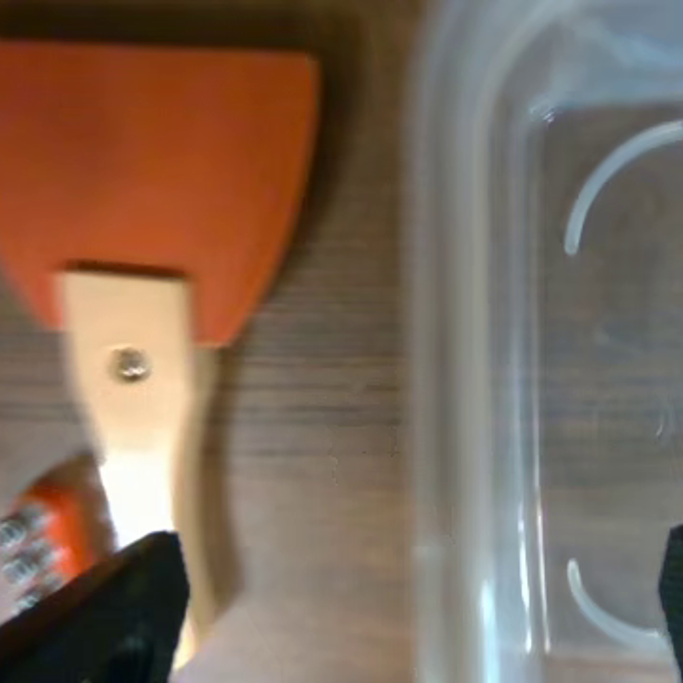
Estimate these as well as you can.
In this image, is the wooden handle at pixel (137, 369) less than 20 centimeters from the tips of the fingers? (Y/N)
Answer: Y.
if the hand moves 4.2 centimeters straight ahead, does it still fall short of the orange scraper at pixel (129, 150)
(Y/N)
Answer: Y.
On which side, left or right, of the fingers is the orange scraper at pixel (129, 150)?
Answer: Left.
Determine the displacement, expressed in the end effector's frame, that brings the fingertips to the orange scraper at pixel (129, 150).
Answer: Left: 7.1 centimeters, up: 4.9 centimeters, forward: 8.1 centimeters.
